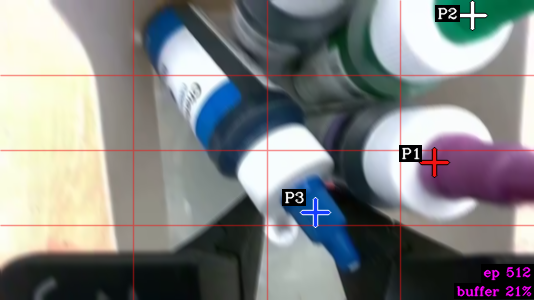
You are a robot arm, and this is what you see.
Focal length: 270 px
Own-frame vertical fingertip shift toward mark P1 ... Up
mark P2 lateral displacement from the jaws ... Right: 3cm
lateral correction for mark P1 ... Right: 3cm
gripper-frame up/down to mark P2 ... Up: 6cm
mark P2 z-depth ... 6cm
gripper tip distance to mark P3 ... 4cm
